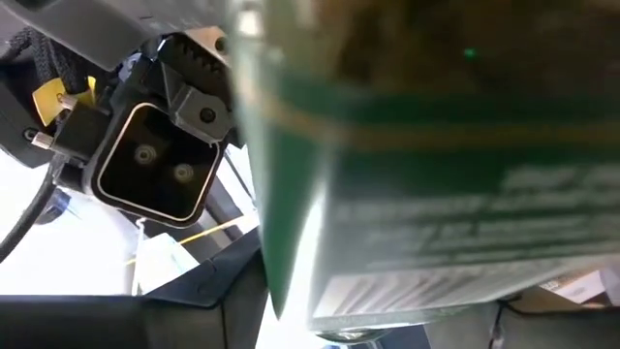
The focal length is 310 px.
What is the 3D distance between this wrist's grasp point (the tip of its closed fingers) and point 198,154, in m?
0.08

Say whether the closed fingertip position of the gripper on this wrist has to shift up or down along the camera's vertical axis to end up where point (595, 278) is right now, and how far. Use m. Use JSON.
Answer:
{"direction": "down", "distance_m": 0.051}

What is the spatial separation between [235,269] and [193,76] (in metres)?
0.09

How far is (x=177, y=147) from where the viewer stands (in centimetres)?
14.0

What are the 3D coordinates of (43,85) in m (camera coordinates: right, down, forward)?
(-0.129, -0.044, 0.148)

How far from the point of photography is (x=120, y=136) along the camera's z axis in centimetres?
12.5

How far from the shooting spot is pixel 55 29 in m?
0.08

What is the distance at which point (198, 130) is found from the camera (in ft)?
0.43

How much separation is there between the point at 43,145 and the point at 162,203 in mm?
73

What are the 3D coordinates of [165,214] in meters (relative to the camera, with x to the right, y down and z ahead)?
(-0.066, 0.017, 0.140)

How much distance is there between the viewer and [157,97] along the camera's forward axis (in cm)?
13.0

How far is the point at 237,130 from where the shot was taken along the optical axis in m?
0.15

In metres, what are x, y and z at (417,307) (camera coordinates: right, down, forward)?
(0.024, 0.030, 0.071)

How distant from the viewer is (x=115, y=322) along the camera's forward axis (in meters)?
0.04

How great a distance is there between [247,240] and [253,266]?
12mm

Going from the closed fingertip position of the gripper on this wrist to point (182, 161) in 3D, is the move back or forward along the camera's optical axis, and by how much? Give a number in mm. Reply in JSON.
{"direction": "forward", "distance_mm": 33}

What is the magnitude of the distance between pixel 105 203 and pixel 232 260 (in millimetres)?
81

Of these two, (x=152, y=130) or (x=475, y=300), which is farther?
(x=152, y=130)

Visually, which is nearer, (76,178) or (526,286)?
(526,286)

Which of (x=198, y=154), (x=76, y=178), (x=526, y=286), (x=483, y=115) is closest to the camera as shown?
(x=483, y=115)

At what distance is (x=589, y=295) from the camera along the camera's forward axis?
0.696ft

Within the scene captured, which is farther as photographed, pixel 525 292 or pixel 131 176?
pixel 131 176

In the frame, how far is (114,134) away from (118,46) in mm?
52

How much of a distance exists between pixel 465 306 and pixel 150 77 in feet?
0.43

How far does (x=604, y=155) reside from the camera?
0.04 m

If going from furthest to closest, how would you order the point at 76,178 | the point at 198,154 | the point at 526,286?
the point at 198,154 → the point at 76,178 → the point at 526,286

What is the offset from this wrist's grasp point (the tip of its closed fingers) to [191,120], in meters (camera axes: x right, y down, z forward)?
(-0.060, -0.042, 0.020)
